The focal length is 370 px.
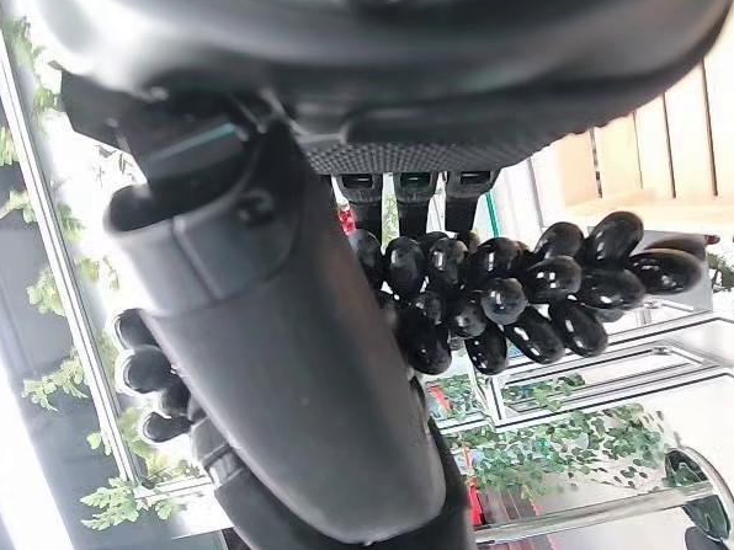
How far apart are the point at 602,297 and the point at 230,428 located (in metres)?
0.12

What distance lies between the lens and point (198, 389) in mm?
76

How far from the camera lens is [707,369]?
0.97 metres

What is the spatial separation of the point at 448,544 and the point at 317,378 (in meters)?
0.09

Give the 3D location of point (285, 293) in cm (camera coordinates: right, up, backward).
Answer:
(-1.6, -0.3, -6.9)

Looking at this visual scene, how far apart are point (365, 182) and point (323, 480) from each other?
8.8 cm

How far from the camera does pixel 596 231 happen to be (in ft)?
0.43

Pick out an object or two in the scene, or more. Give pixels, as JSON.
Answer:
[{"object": "black grapes", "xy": [516, 289]}]

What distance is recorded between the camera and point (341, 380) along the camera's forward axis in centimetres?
7.8

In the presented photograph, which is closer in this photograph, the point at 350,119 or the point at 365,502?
the point at 350,119

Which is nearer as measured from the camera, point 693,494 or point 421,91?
point 421,91

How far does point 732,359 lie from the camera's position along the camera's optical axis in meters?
0.96

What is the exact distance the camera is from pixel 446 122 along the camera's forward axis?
0.06m

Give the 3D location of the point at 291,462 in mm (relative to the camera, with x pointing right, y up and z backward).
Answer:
(-18, -42, -83)

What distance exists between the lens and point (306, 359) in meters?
0.07

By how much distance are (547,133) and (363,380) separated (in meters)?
0.06

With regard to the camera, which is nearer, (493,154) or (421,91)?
(421,91)

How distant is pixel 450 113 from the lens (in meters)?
0.06
